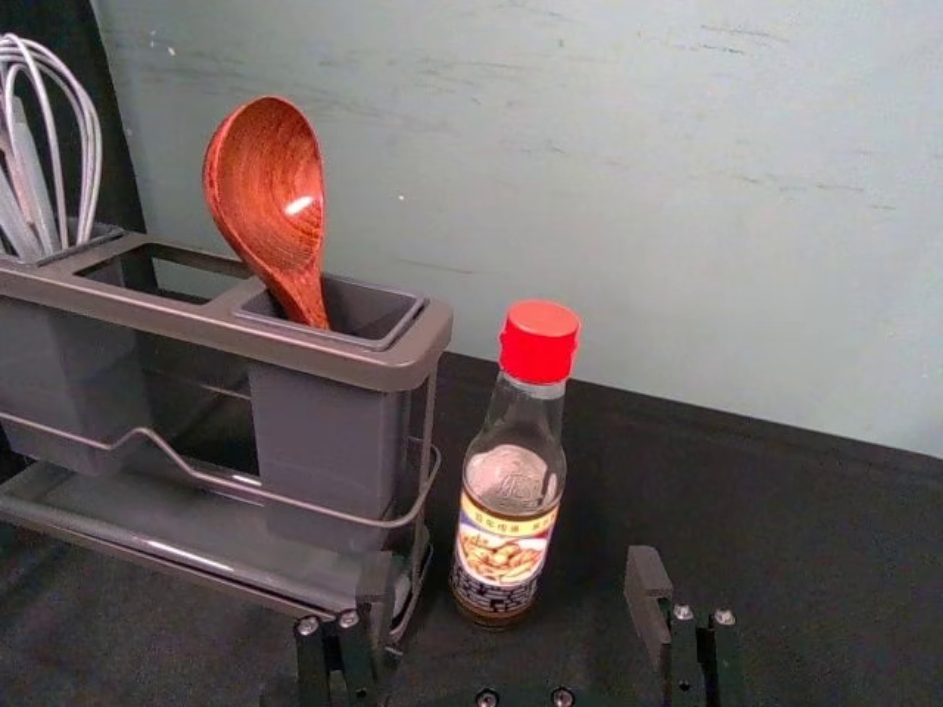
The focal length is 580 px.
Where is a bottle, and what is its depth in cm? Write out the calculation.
Location: (516, 463)
Edges: (467, 453), (564, 472)
Span in pixels = sqrt((564 - 467)^2 + (472 - 453)^2) = 99 px
Real span ≈ 4.3 cm
Distance = focal length * real span / span in pixels = 580 * 4.3 / 99 = 25.2 cm
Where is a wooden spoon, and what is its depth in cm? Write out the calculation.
Location: (263, 180)
Edges: (261, 98), (266, 286)
Span in pixels = sqrt((266 - 261)^2 + (286 - 98)^2) = 188 px
Real span ≈ 7.0 cm
Distance = focal length * real span / span in pixels = 580 * 7.0 / 188 = 21.6 cm
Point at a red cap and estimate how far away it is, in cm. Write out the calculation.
Location: (538, 338)
Edges: (501, 334), (575, 349)
Span in pixels = sqrt((575 - 501)^2 + (349 - 334)^2) = 76 px
Real span ≈ 2.9 cm
Distance = focal length * real span / span in pixels = 580 * 2.9 / 76 = 22.1 cm
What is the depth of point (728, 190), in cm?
68.9
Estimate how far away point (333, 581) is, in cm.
29.6
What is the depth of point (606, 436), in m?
0.447
